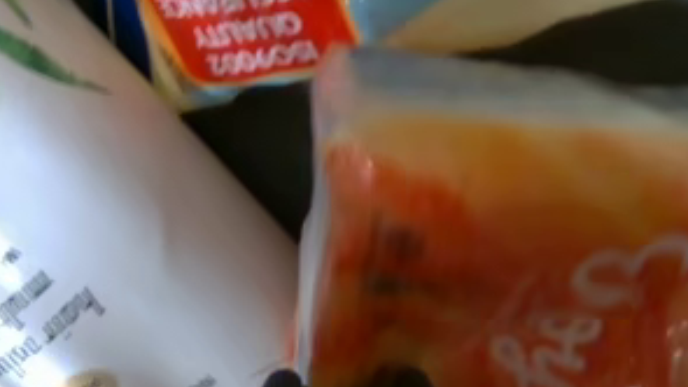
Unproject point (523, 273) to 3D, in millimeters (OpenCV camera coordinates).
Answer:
(19, 8, 82)

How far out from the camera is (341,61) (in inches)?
3.71

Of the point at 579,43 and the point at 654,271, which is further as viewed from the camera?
the point at 579,43

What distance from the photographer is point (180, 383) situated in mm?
113

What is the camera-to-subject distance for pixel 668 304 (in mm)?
85

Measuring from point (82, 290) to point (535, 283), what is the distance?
6.2 centimetres

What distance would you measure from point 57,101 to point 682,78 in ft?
0.285

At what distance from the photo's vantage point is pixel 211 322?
0.111 meters

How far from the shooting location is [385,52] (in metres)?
0.096

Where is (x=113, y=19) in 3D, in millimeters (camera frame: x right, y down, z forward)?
(-37, -28, 119)

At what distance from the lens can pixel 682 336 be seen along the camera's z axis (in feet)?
0.284

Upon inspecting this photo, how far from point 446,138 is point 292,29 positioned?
0.103 feet

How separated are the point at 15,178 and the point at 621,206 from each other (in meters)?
0.076

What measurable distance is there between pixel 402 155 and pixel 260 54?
3.6 centimetres

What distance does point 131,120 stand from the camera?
0.108 m

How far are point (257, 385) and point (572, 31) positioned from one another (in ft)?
0.227

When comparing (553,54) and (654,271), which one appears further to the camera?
(553,54)

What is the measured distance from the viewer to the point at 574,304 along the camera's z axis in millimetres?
84

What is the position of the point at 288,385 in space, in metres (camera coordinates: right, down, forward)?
(-0.006, 0.022, 0.087)

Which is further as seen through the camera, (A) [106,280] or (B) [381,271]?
(A) [106,280]

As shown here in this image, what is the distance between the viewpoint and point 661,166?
8.0cm
